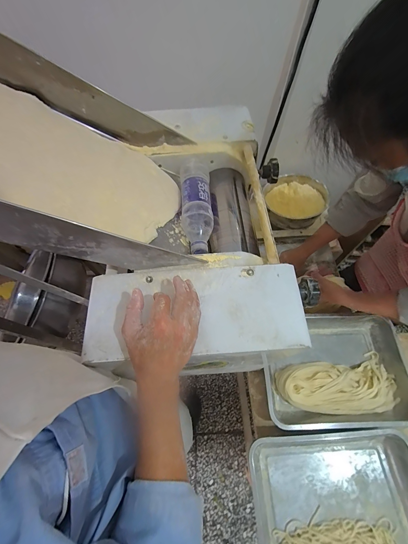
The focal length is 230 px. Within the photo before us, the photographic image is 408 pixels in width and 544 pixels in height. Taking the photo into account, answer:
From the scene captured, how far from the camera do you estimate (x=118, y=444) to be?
0.30m

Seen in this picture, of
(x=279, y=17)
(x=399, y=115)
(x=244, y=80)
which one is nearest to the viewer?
(x=399, y=115)

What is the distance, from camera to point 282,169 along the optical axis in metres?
0.95

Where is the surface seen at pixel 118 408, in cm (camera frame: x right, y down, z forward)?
(-12.3, 19.6, 32.8)

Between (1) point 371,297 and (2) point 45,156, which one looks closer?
(2) point 45,156

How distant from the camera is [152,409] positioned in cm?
26.7

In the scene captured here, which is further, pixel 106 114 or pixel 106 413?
pixel 106 114

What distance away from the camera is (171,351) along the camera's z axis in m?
0.27

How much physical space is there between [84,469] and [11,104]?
1.750ft

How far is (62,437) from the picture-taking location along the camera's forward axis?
0.20 meters

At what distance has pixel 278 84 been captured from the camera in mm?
717

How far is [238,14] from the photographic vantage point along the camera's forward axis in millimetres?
561

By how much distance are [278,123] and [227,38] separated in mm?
286

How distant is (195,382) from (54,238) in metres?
1.11

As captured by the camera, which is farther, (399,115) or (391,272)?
(391,272)

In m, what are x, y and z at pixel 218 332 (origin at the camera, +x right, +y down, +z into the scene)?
(0.021, 0.087, 0.331)

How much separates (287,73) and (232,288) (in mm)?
714

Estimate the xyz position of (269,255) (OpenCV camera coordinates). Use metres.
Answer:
(0.117, -0.028, 0.411)

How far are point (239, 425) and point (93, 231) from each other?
1.19 meters

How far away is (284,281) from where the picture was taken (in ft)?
1.18

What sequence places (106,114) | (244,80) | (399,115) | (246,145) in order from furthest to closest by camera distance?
(244,80) > (246,145) > (106,114) > (399,115)

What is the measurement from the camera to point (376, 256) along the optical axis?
2.830 ft

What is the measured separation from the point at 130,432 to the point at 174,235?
1.122ft
